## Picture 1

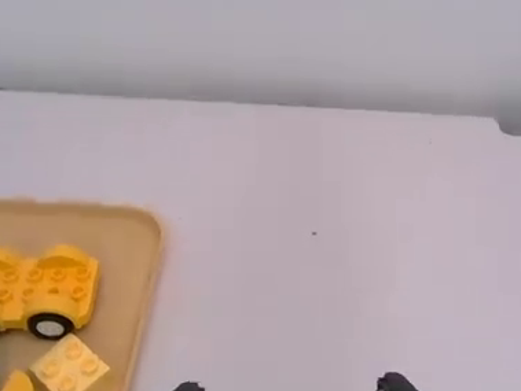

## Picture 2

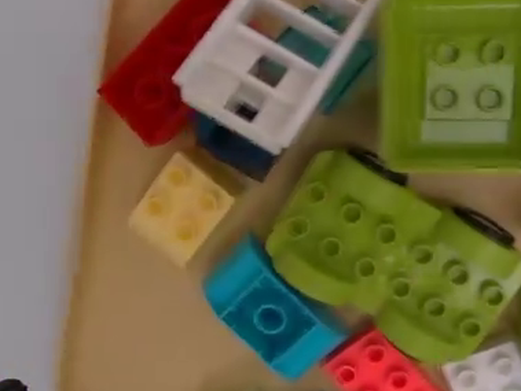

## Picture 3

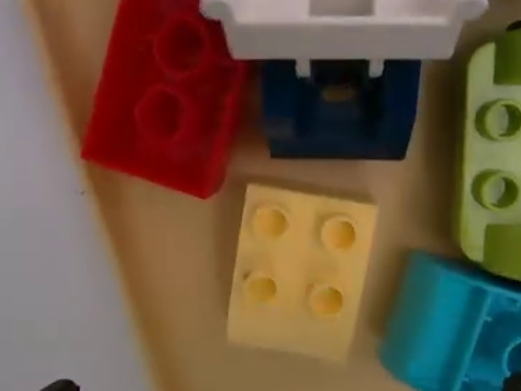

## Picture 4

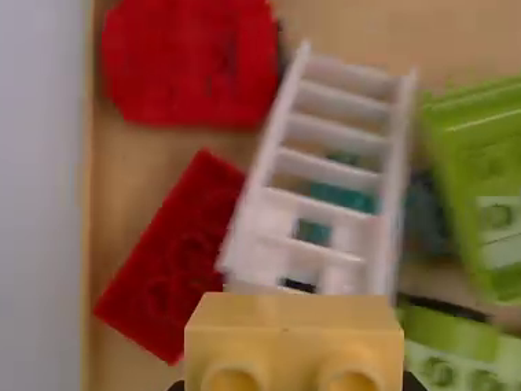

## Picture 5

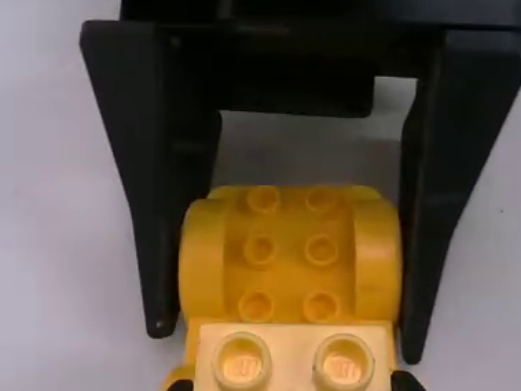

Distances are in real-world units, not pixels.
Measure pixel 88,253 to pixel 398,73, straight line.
around 0.109 m
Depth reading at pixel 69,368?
around 0.153 m
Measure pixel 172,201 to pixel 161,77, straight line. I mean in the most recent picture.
around 0.031 m
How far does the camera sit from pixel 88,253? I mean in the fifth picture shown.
around 0.173 m
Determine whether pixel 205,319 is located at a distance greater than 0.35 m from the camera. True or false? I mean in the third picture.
false
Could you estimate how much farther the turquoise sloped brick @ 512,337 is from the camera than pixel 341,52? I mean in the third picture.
around 0.028 m
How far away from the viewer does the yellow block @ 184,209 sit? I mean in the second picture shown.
around 0.221 m
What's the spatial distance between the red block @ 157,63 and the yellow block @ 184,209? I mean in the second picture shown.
around 0.058 m
